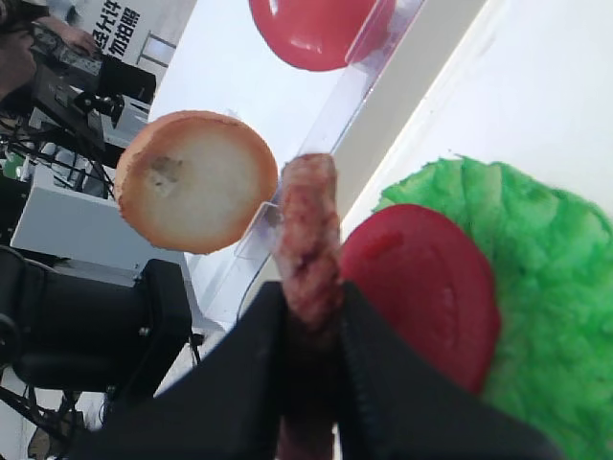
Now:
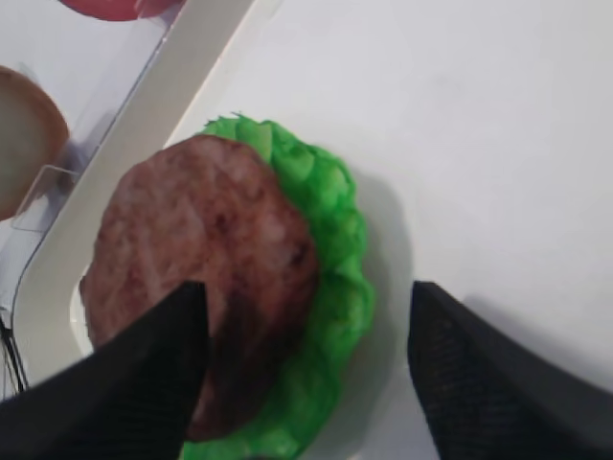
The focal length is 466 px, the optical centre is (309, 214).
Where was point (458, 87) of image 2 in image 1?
out of view
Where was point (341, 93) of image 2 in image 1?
[576, 129]
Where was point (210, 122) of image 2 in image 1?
[429, 163]
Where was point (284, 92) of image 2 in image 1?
[503, 129]
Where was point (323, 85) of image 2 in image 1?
[551, 121]
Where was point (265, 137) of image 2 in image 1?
[494, 179]
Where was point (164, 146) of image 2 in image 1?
[367, 183]
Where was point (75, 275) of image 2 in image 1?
hidden
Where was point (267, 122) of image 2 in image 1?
[496, 163]
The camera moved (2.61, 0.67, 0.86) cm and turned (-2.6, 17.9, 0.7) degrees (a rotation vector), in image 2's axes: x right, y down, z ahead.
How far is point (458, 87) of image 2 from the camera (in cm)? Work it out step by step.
Match in image 1: out of view, so can't triangulate
Depth by eye: about 14.8 cm
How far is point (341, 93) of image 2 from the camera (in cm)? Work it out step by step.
Match in image 1: (576, 129)
Lens distortion: small
Corrected for the turn = (576, 129) rotated by (2.6, -17.9, -0.7) degrees = (408, 116)
Disparity in x = 408 - 341 = 67 px
Pixels from centre = 408 - 309 = 99 px
Depth = (focal length * move right - pixels from centre * move ahead) / disparity = (466 * 2.61 - 99 * 0.86) / 67 = (1216.26 - 85.14) / 67 = 1131.12 / 67 = 16.9 cm
